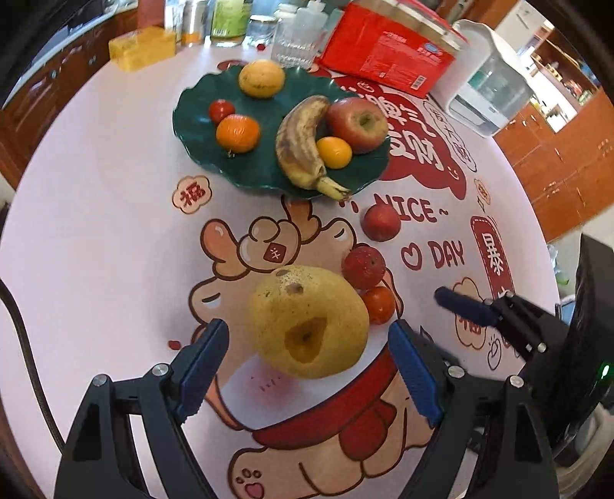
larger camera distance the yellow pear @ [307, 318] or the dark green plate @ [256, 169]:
The dark green plate.
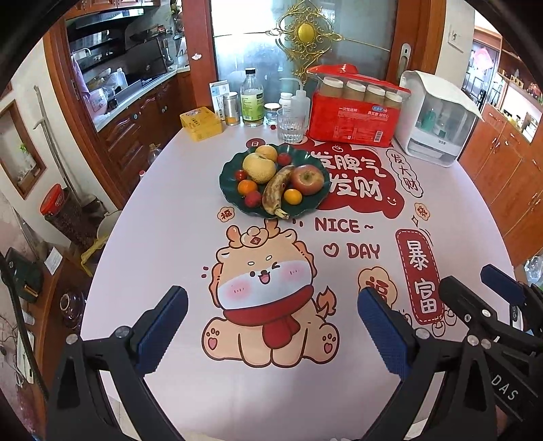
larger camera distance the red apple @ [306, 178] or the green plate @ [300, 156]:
The green plate.
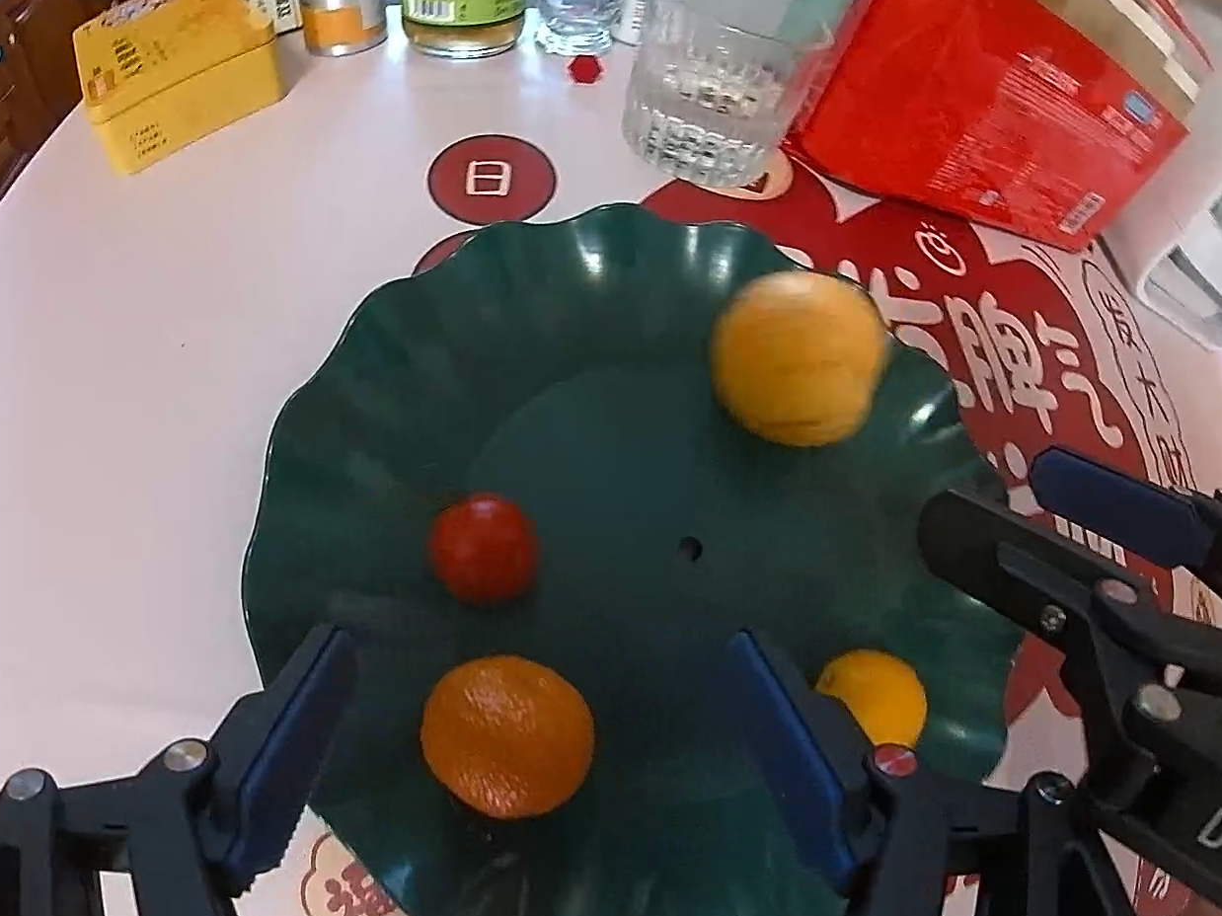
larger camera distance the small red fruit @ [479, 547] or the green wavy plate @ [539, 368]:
The green wavy plate.
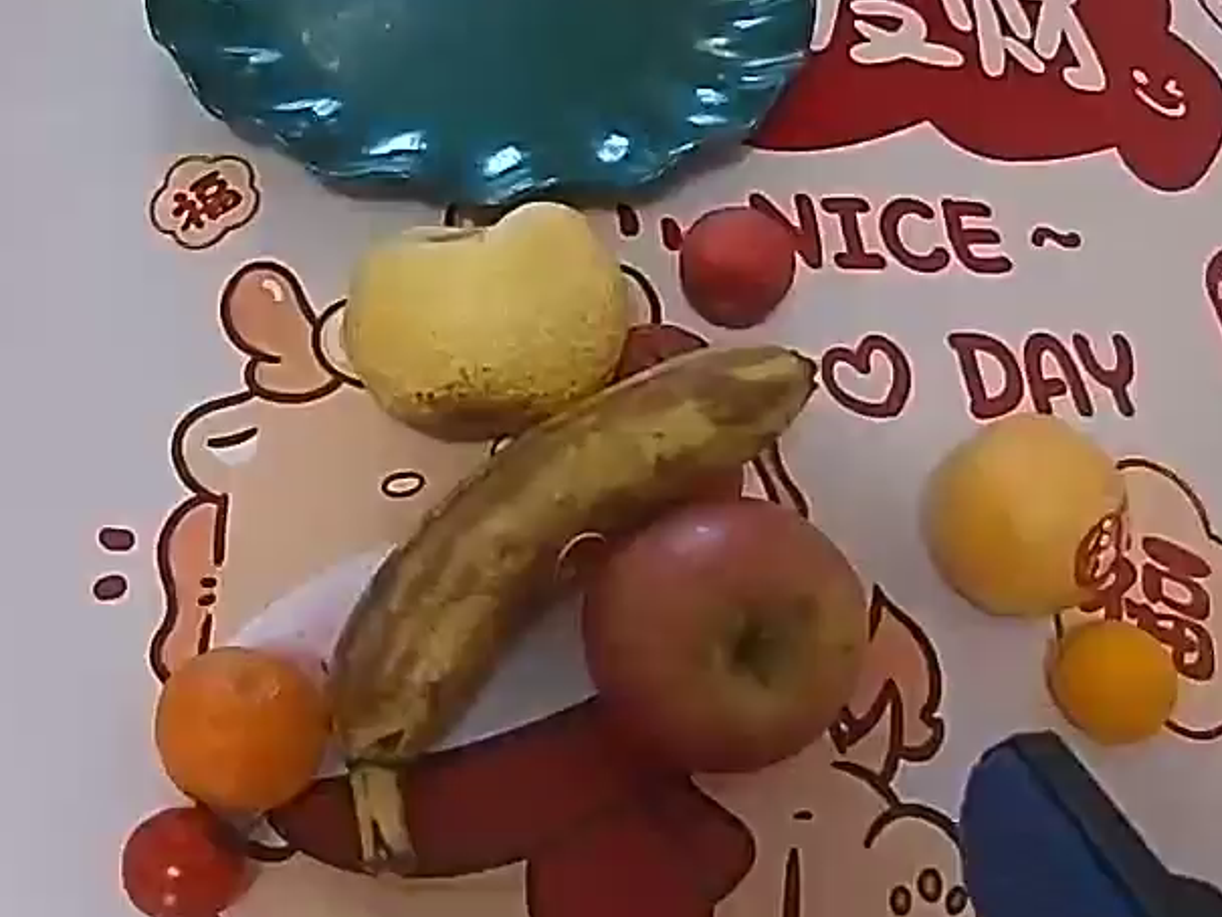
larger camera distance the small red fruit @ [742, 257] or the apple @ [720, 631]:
The small red fruit.
